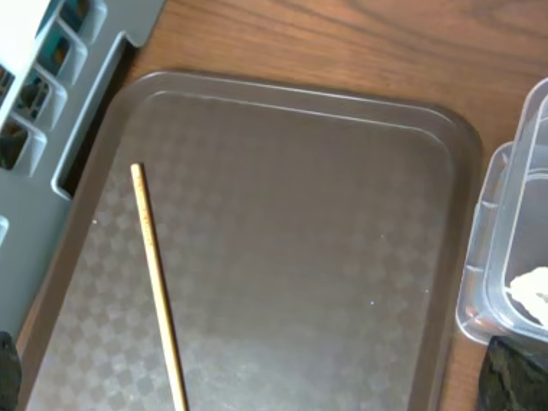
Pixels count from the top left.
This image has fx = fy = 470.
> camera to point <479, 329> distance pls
30.3 centimeters
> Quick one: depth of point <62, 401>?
34.3 centimeters
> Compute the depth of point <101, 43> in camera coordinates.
37.1 centimeters
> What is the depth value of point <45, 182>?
35.3 centimeters
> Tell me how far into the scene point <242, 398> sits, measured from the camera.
32.2 centimeters
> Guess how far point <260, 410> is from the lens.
31.8 centimeters
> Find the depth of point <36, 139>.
34.2 centimeters
